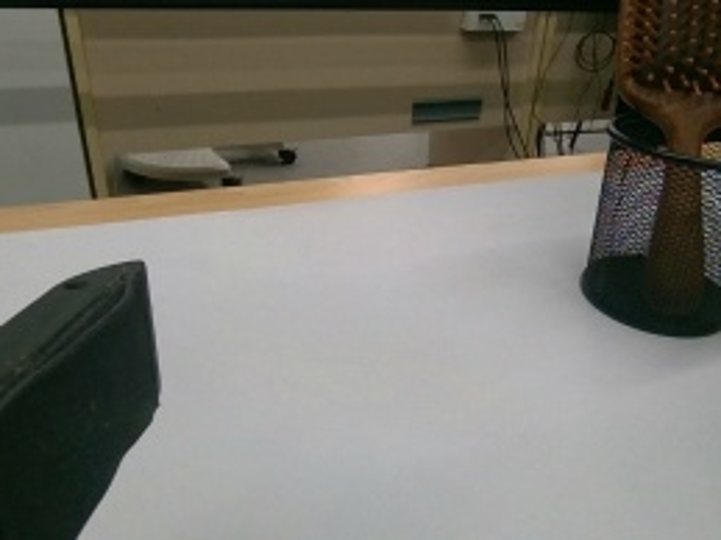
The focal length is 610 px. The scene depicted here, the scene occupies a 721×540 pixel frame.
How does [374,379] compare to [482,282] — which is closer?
[374,379]

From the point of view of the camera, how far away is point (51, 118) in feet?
4.185

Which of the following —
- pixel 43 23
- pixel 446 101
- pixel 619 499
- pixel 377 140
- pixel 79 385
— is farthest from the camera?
pixel 377 140

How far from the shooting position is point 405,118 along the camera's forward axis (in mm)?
1605

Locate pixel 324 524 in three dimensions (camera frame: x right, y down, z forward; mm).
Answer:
(-12, 87, 211)

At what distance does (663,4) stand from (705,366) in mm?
198

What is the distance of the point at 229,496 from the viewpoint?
0.722 ft

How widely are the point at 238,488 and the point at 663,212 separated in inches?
9.10

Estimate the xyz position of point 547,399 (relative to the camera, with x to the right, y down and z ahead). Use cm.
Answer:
(8.4, 5.8, 27.0)

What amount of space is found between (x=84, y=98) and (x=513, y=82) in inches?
42.43

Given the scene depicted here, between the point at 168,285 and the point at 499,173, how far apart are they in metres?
0.351

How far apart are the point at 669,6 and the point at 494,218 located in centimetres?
17.6

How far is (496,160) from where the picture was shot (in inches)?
71.38

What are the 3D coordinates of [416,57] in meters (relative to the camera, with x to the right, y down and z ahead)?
(0.143, -0.546, 1.523)

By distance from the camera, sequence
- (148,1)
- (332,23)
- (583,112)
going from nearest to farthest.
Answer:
(148,1) → (332,23) → (583,112)

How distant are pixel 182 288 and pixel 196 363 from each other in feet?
0.228

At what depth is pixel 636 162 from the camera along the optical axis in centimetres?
29.1

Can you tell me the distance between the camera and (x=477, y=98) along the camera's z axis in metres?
1.634

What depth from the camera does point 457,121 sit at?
5.402 ft

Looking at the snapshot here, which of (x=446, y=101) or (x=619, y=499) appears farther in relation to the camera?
(x=446, y=101)

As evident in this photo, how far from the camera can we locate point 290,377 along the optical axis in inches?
10.96

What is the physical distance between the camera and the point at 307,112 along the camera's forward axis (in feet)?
4.939

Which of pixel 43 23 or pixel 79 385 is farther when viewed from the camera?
pixel 43 23
